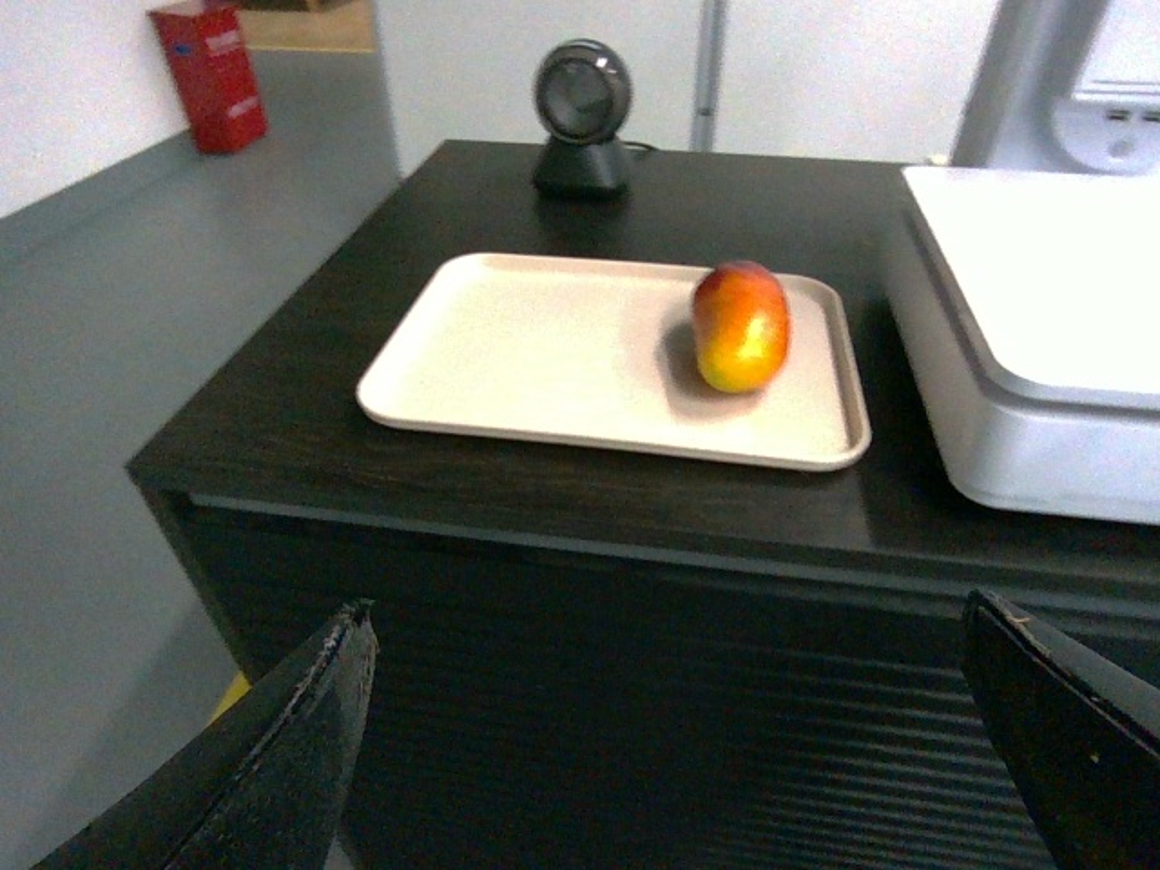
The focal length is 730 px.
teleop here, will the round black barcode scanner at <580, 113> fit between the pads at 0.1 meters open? yes
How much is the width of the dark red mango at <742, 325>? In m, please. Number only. 0.059
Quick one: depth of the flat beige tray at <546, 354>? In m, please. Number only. 0.494
